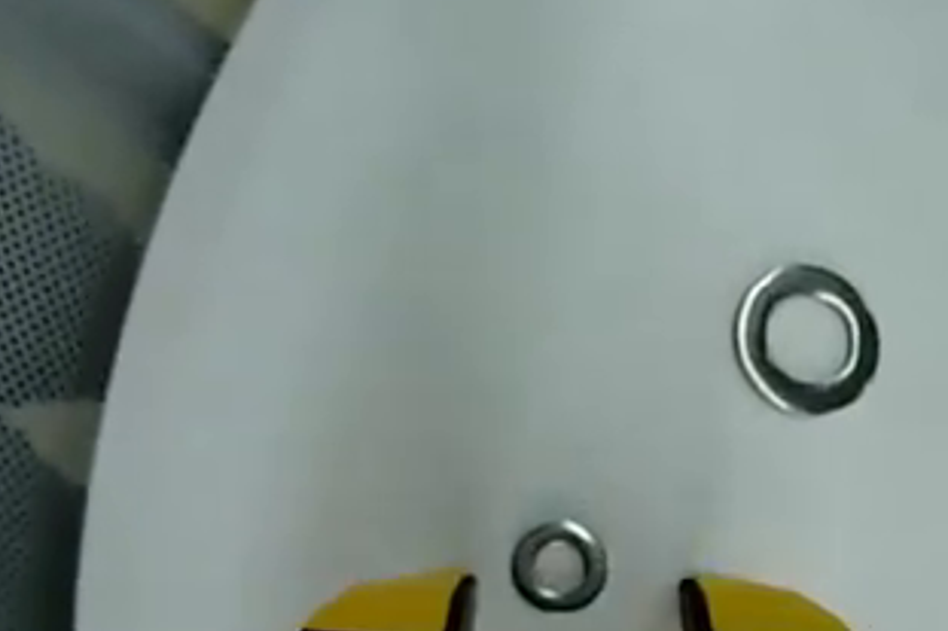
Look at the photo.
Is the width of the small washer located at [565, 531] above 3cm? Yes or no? No
